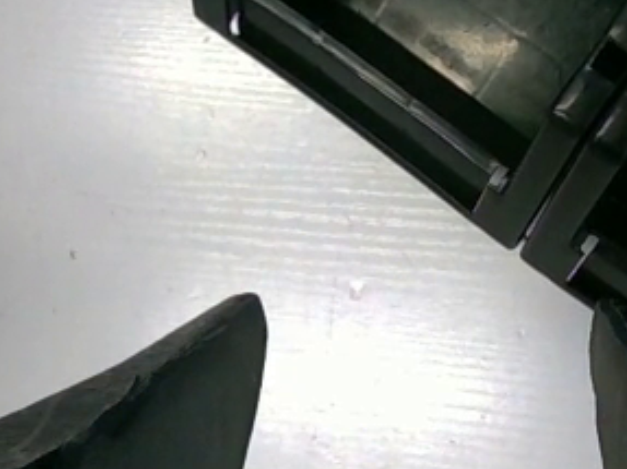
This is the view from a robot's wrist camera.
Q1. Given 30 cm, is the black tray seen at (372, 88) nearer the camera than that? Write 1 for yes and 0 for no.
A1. 1

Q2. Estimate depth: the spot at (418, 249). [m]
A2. Roughly 0.271 m.

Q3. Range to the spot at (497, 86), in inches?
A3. 10.1 in from the camera.

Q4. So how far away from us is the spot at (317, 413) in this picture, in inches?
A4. Depth: 11.4 in.

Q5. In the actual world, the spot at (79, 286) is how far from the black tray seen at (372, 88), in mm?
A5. 145 mm

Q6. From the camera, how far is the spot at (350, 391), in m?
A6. The spot at (350, 391) sits about 0.284 m away.

